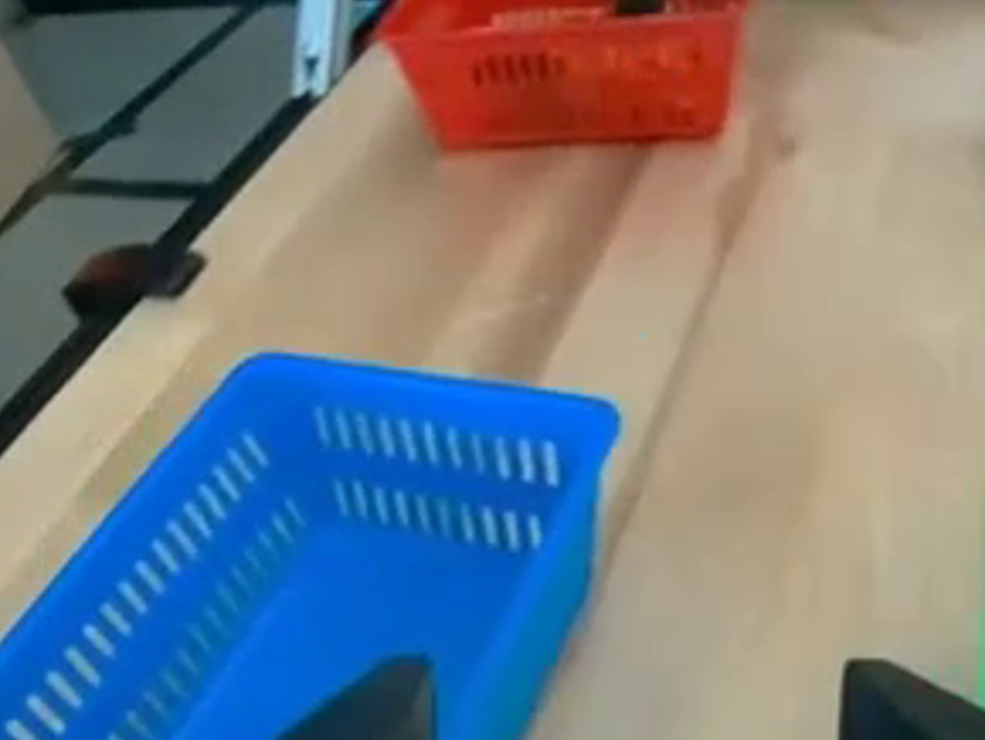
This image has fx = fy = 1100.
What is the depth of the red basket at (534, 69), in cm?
44.3
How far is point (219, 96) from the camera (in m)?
2.571
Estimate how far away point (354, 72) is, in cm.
56.4
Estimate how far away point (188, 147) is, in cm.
240.7
